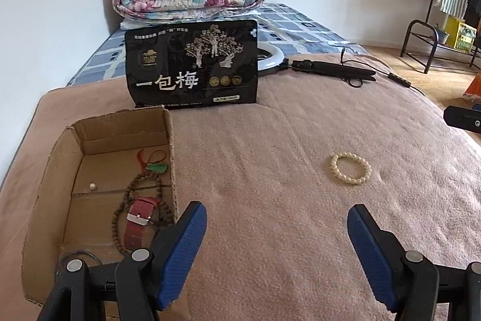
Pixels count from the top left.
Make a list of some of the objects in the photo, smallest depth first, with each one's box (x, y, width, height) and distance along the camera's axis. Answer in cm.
- red strap watch: [123, 197, 38, 53], 18.4 cm
- brown bead necklace: [112, 172, 62, 84], 24.4 cm
- green pendant: [145, 162, 23, 13], 29.5 cm
- black snack bag: [125, 20, 133, 88], 38.6 cm
- white ring light: [258, 41, 27, 30], 55.4 cm
- black hair straightener: [259, 59, 117, 22], 56.4 cm
- yellow box: [444, 16, 33, 36], 158.1 cm

